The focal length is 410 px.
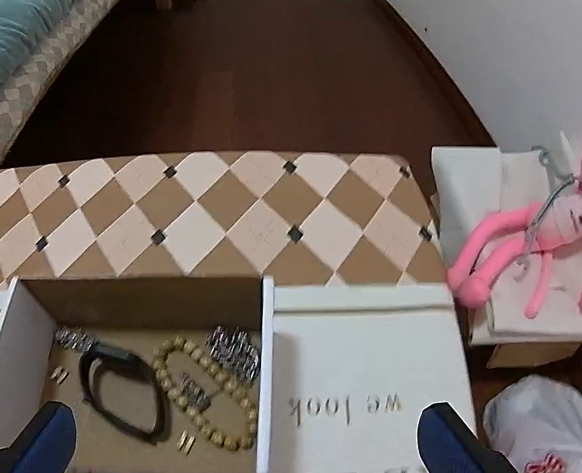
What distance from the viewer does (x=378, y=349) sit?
296 mm

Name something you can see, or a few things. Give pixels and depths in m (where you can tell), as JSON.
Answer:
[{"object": "checkered table", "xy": [182, 208], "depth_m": 0.375}, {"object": "pink plush toy", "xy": [564, 228], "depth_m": 0.636}, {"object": "gold bead bracelet", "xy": [206, 395]}, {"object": "black bracelet", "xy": [122, 392]}, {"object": "plastic bag", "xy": [557, 435], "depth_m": 0.518}, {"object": "open cardboard box", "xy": [142, 295], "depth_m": 0.260}]

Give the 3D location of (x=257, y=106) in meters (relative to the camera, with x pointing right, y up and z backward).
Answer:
(-0.099, 0.411, -1.255)

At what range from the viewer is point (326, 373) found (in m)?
0.282

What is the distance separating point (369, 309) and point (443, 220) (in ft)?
1.736

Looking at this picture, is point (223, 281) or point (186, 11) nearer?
point (223, 281)

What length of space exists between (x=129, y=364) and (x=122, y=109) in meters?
1.205

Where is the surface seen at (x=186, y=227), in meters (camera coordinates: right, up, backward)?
(-0.093, 0.009, -0.360)

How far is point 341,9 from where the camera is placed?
1.856 metres

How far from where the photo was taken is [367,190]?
0.399 meters

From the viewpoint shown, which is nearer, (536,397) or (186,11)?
(536,397)

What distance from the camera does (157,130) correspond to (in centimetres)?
117.1

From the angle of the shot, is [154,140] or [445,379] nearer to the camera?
[445,379]

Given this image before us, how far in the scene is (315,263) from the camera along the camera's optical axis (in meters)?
0.341

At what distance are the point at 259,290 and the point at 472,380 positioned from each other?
2.142 ft

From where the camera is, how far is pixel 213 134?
116.2 centimetres

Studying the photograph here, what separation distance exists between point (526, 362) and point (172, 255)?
0.665 meters

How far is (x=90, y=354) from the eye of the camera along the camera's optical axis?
0.821 ft
